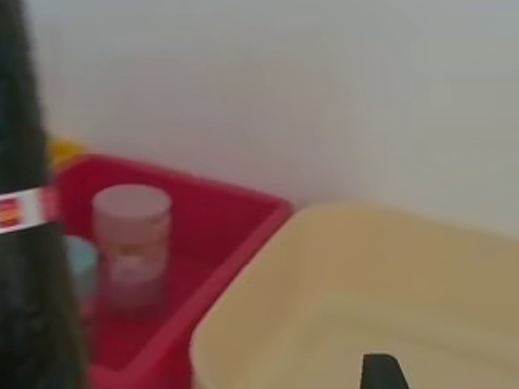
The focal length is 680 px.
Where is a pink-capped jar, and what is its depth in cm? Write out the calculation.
Pixel: (132, 218)
Edges: (132, 185), (132, 315)
Apparent size = 315 − 185 = 130 px
True size ≈ 8.5 cm
Distance from the camera = focal length × true size ÷ apparent size = 680 × 8.5 ÷ 130 = 44.5 cm
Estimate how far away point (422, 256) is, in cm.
45.9
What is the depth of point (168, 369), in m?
0.331
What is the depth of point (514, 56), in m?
0.402
